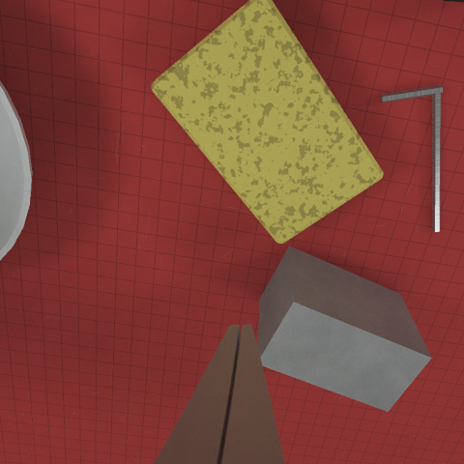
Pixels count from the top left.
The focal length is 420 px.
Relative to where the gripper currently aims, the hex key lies 10 cm to the right and 3 cm up.
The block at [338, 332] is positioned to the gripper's right.
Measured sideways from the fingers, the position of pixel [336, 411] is 6 cm to the right.
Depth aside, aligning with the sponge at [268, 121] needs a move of 1 cm to the right and 4 cm up.
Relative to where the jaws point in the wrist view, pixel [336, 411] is 18 cm down.
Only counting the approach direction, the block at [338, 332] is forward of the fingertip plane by 8 cm.
